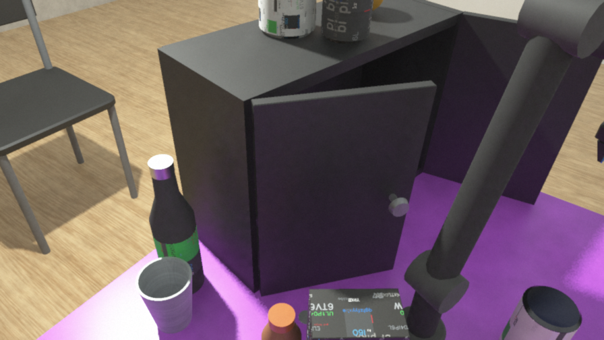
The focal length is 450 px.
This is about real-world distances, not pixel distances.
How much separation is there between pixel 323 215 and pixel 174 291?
24.4 centimetres

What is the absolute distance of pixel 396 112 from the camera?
527 mm

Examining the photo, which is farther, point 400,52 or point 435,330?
point 400,52

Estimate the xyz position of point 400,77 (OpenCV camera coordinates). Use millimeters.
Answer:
(189, -177, 854)

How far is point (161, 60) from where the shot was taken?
1.902 ft

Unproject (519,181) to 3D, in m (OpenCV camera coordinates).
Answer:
(0.409, 0.021, 0.841)

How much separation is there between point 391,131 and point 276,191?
158 mm

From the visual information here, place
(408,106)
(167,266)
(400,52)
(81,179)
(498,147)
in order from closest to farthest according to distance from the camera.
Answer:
1. (498,147)
2. (408,106)
3. (167,266)
4. (400,52)
5. (81,179)

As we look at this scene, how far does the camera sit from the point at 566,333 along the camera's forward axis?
1.674 feet

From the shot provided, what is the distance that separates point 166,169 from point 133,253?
1.193 meters

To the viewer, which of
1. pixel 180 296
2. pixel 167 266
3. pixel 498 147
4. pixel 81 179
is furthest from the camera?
pixel 81 179

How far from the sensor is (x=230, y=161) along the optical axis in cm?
55.4

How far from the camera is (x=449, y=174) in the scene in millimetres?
899

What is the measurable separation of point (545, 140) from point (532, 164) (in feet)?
0.180

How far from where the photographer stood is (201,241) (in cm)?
75.5

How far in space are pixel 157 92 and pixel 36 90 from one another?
0.973m

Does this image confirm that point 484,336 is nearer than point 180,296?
No

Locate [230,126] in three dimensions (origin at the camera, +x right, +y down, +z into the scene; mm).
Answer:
(-83, -51, 519)

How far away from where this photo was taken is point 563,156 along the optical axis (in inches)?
85.67

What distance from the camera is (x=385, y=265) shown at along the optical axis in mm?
708

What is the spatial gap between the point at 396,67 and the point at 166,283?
0.561m

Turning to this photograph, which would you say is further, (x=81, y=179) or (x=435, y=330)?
(x=81, y=179)

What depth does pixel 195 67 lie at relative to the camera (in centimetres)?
53.4
